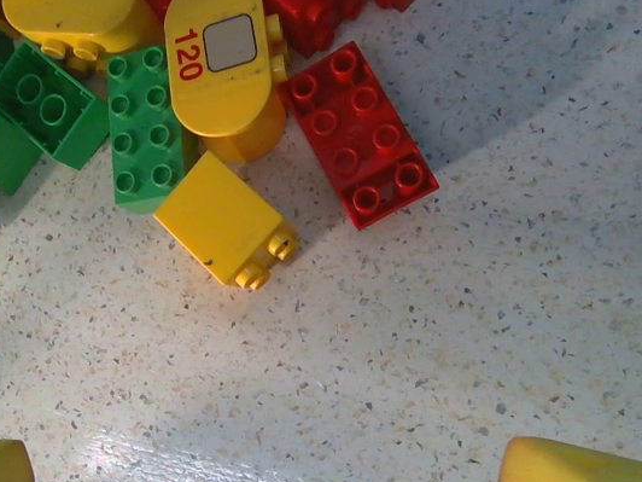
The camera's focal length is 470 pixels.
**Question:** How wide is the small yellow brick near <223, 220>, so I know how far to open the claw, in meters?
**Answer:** Around 0.031 m

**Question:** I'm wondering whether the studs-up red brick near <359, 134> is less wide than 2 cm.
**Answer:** No

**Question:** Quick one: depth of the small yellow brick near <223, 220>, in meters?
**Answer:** Around 0.166 m

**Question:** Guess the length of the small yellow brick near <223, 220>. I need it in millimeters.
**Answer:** Around 47 mm

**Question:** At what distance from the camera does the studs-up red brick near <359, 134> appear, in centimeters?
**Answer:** Around 17.0 cm

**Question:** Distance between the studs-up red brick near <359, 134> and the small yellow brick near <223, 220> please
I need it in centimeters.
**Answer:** Around 5.8 cm

